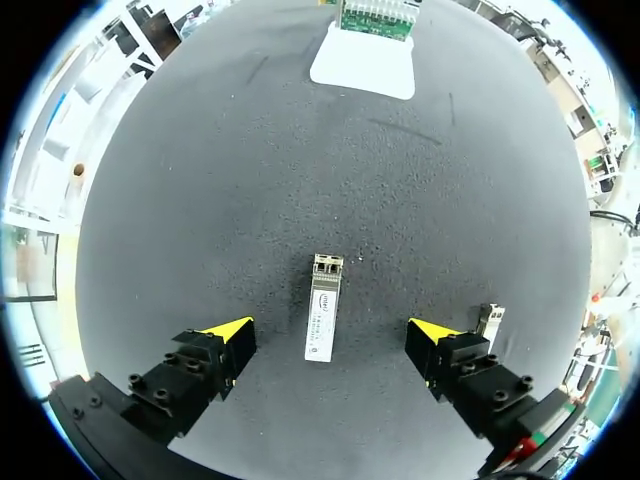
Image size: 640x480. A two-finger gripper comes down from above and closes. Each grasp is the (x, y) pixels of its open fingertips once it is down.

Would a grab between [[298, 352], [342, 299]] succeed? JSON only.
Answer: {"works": false, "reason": "finger_hits_object"}

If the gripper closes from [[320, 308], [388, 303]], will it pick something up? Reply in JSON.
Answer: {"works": false, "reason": "finger_hits_object"}

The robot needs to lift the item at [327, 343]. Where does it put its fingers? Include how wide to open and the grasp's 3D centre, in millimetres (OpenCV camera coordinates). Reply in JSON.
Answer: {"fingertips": [[288, 307], [357, 314]], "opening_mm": 37, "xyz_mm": [-4, 35, 107]}

